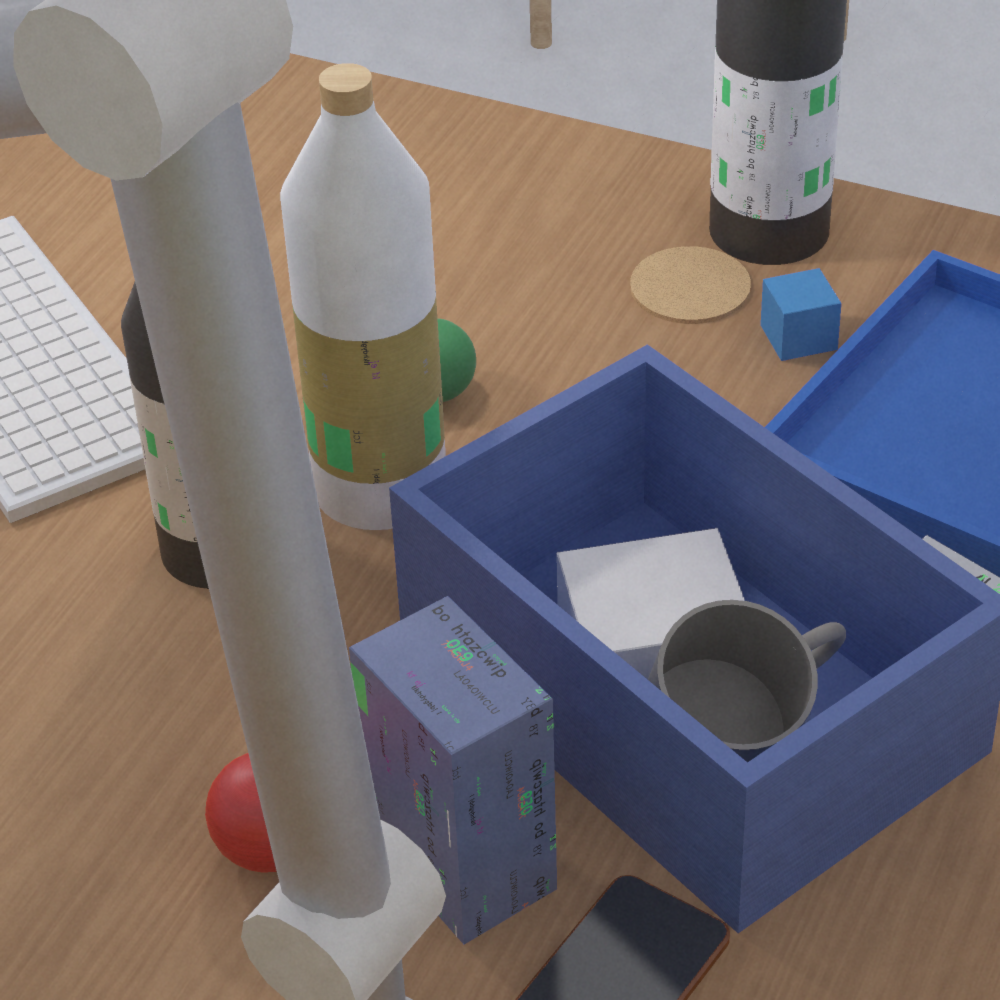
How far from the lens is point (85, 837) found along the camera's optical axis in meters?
1.372

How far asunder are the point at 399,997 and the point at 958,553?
522mm

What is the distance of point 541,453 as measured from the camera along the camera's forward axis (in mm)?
1461

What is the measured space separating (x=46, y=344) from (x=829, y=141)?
56.4 centimetres

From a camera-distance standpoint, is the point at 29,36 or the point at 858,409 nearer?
the point at 29,36

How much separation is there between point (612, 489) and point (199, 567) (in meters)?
0.263

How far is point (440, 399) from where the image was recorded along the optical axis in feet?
5.005

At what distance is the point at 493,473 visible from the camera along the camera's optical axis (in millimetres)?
1440

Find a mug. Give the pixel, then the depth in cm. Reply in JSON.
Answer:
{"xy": [743, 671], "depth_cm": 139.0}

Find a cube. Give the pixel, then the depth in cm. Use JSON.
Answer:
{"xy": [800, 314], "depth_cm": 164.1}

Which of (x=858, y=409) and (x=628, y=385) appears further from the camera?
(x=858, y=409)

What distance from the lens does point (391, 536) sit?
60.94 inches

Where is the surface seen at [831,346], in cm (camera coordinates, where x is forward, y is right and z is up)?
(166.8, 22.8, 10.6)

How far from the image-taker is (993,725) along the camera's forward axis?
1381 mm

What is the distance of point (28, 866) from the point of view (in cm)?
135.8

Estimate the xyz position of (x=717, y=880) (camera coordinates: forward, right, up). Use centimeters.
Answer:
(130.0, 11.7, -20.4)

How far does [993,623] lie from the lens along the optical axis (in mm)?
1312

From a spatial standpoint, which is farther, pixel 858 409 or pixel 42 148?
pixel 42 148

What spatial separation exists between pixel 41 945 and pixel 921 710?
0.494 meters
